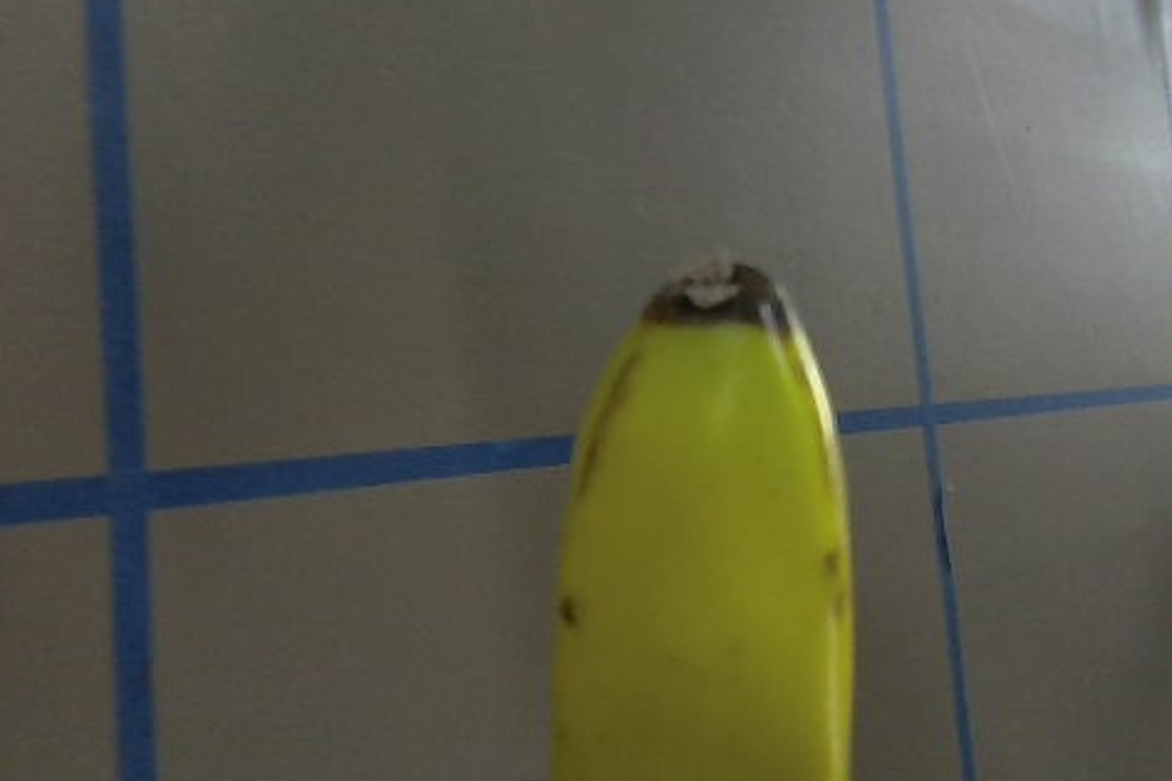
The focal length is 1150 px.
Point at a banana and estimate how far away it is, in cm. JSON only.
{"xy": [704, 559], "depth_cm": 11.5}
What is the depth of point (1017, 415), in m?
0.630
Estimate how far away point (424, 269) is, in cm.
37.2
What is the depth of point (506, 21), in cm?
41.3
